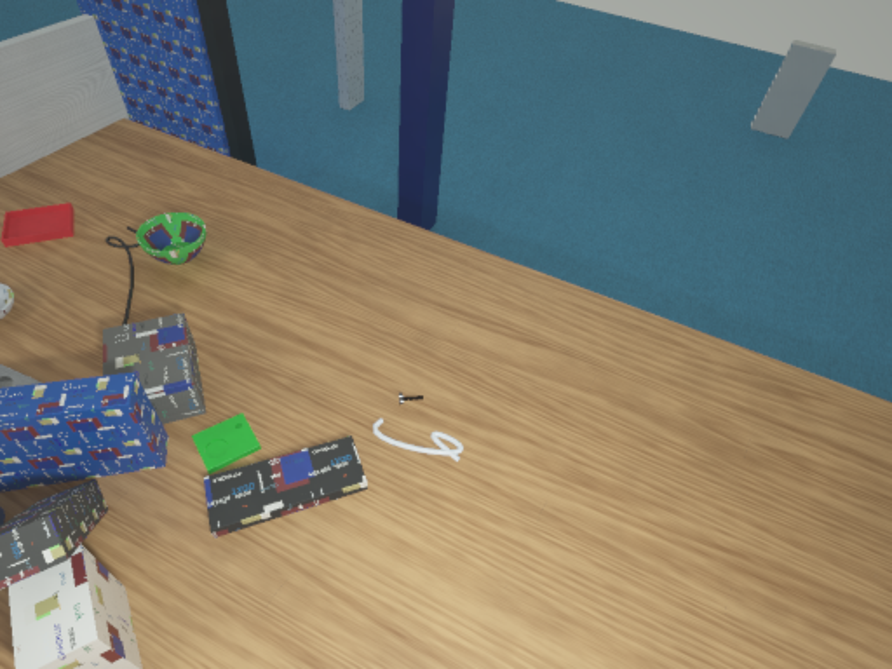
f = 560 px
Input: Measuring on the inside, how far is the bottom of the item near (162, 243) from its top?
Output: around 4.1 centimeters
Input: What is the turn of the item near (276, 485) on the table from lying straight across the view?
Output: around 22 deg
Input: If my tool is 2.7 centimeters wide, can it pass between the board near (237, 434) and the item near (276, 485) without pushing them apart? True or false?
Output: false
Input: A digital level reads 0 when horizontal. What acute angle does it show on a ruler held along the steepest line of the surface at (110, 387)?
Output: around 0 deg
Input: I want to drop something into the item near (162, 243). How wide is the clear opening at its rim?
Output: around 9.1 centimeters
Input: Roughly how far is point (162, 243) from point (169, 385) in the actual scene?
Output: around 34.0 centimeters
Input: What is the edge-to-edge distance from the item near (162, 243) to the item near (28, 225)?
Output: around 12.7 centimeters
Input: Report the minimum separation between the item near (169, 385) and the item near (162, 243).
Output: around 15.1 centimeters
